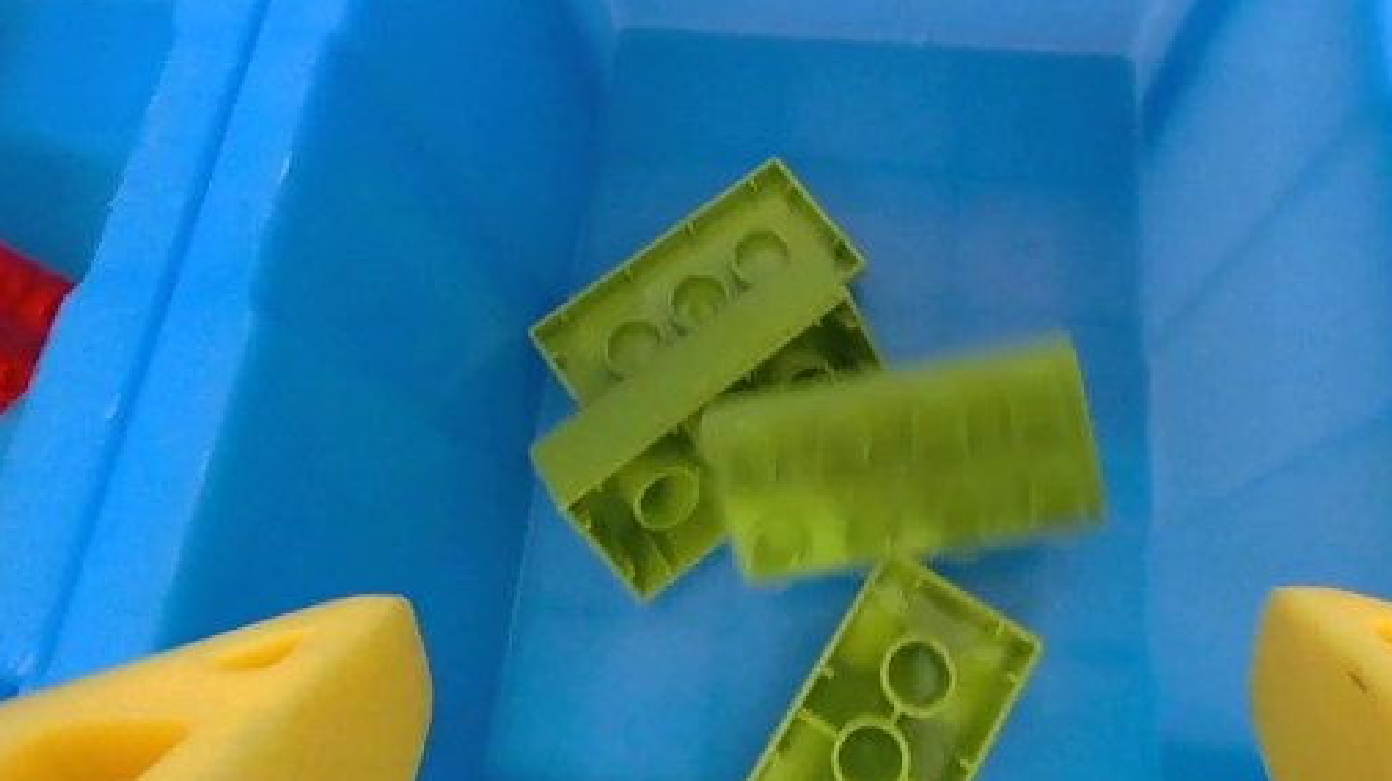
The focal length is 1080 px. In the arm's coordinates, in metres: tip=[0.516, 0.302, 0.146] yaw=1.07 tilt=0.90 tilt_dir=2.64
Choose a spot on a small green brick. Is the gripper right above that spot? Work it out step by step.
Small green brick: pixel (870, 763)
Where the gripper would land: (835, 701)
Gap right in the picture ≈ 0.005 m
Gap up in the picture ≈ -0.010 m
Picture right, in the arm's axes = (cos(yaw), sin(yaw)) = (cos(1.07), sin(1.07)) = (0.480, 0.877)
Picture up, in the arm's axes = (-sin(yaw), cos(yaw)) = (-0.877, 0.480)
Move = gap right × picture right + gap up × picture up = 0.005 × (0.480, 0.877) + (-0.010) × (-0.877, 0.480) = (0.011, 0.000) m
Goal = tip + move = (0.516, 0.302) + (0.011, 0.000) = (0.527, 0.302) m
Length of the move = √(0.011² + 0.000²) = 0.011 m
Lined up (within 0.02 m)? 0.011 < 0.02, so yes
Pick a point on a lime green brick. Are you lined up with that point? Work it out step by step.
Lime green brick: pixel (766, 224)
Where the gripper would land: (835, 701)
Gap right in the picture ≈ -0.014 m
Gap up in the picture ≈ 0.087 m
Picture right, in the arm's axes = (cos(yaw), sin(yaw)) = (cos(1.07), sin(1.07)) = (0.480, 0.877)
Picture up, in the arm's axes = (-sin(yaw), cos(yaw)) = (-0.877, 0.480)
Move = gap right × picture right + gap up × picture up = -0.014 × (0.480, 0.877) + 0.087 × (-0.877, 0.480) = (-0.083, 0.029) m
Goal = tip + move = (0.516, 0.302) + (-0.083, 0.029) = (0.433, 0.331) m
Length of the move = √((-0.083)² + 0.029²) = 0.088 m
Lined up (within 0.02 m)? 0.088 ≥ 0.02, so no
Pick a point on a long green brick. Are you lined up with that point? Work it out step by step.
Long green brick: pixel (620, 466)
Where the gripper would land: (835, 701)
Gap right in the picture ≈ -0.038 m
Gap up in the picture ≈ 0.038 m
Picture right, in the arm's axes = (cos(yaw), sin(yaw)) = (cos(1.07), sin(1.07)) = (0.480, 0.877)
Picture up, in the arm's axes = (-sin(yaw), cos(yaw)) = (-0.877, 0.480)
Move = gap right × picture right + gap up × picture up = -0.038 × (0.480, 0.877) + 0.038 × (-0.877, 0.480) = (-0.052, -0.015) m
Goal = tip + move = (0.516, 0.302) + (-0.052, -0.015) = (0.464, 0.287) m
Length of the move = √((-0.052)² + (-0.015)²) = 0.054 m
Lined up (within 0.02 m)? 0.054 ≥ 0.02, so no
